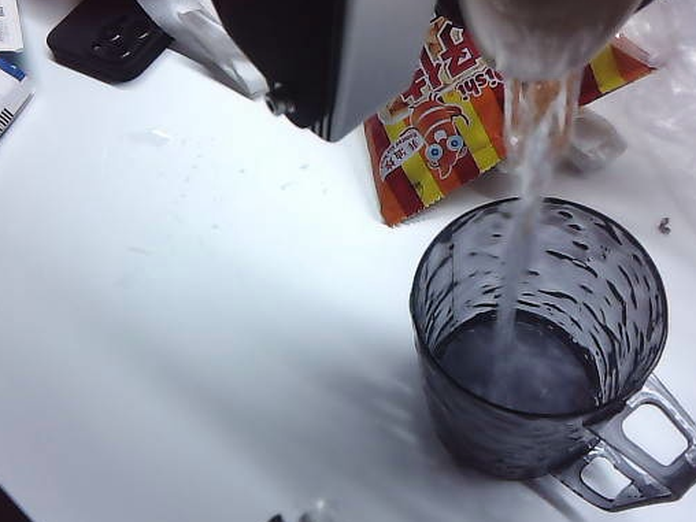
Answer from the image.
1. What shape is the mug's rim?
Round
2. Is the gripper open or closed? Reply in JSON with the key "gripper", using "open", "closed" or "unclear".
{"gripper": "unclear"}
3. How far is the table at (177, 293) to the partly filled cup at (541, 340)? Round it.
7in
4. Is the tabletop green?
No, the tabletop is white.
